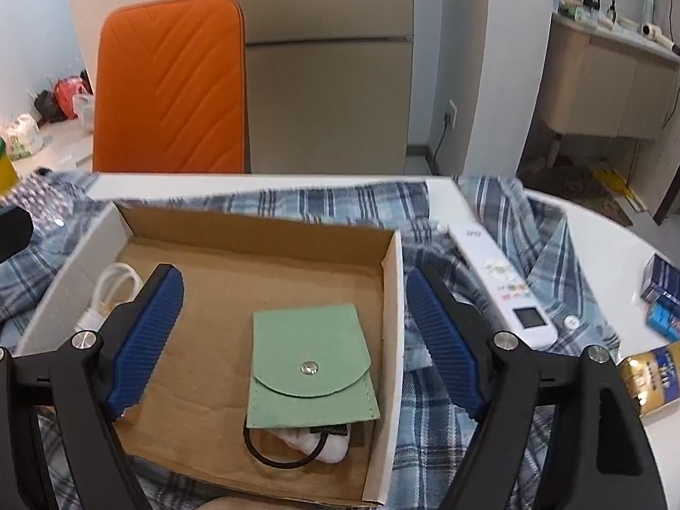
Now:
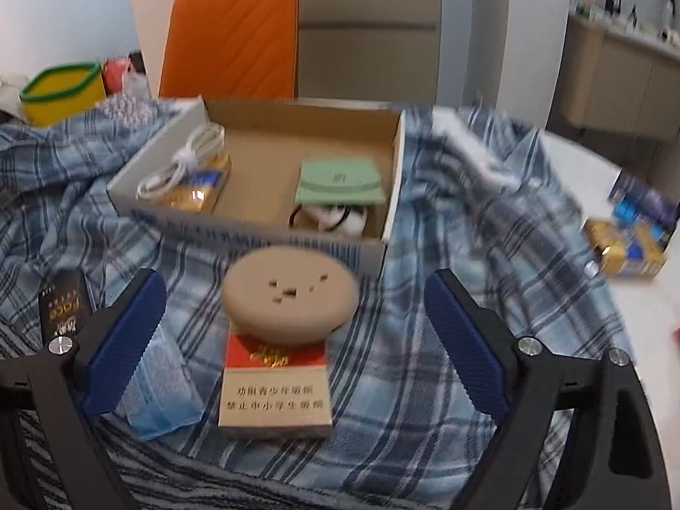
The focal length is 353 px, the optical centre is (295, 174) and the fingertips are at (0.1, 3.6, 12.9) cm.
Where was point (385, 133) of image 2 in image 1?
[369, 252]
